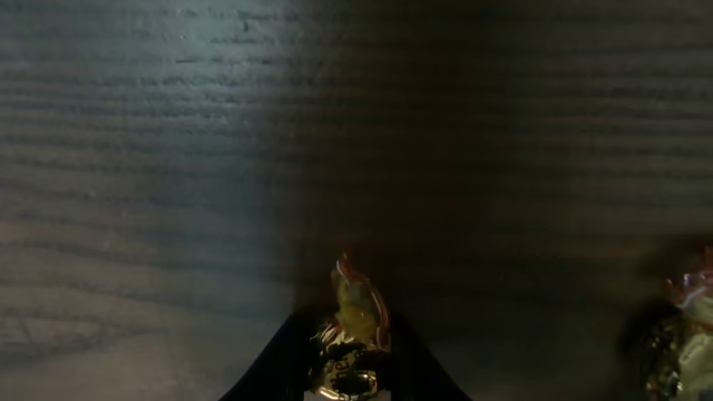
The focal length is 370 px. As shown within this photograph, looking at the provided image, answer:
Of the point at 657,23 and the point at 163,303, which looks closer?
the point at 657,23

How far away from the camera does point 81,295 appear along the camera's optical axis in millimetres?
92

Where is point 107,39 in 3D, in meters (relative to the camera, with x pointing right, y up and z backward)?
(-0.048, 0.032, -0.070)

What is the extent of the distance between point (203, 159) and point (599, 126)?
3.29 inches

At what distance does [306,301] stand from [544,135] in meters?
0.07

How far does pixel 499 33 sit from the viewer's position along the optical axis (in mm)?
69

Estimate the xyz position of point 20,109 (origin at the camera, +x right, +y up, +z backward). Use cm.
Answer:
(-6.9, 2.0, -7.5)

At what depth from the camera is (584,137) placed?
7.5 cm

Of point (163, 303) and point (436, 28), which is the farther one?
point (163, 303)

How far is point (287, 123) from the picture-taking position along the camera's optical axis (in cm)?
7.6

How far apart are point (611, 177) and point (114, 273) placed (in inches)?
4.64

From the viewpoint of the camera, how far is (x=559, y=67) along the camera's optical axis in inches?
2.78

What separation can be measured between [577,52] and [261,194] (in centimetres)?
7.0

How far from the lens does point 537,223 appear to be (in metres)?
0.08

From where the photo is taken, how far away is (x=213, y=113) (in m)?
0.07

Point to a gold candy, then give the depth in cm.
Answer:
[357, 306], 7.7 cm

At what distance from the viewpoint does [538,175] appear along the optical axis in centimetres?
7.8
